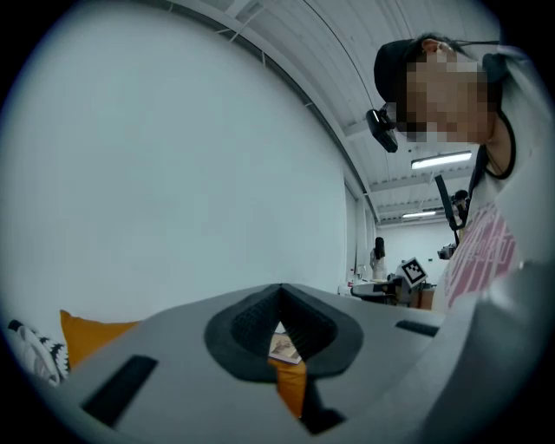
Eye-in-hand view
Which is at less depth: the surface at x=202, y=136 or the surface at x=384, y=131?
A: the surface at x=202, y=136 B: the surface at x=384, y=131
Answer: B
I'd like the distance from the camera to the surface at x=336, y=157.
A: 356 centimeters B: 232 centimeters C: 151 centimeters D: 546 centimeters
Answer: C
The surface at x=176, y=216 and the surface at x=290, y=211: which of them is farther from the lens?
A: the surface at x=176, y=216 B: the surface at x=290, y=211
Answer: B
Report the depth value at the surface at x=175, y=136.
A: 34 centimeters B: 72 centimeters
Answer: A
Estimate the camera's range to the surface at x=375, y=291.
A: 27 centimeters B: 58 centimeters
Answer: A
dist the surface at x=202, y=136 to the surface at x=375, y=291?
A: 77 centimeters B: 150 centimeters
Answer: A
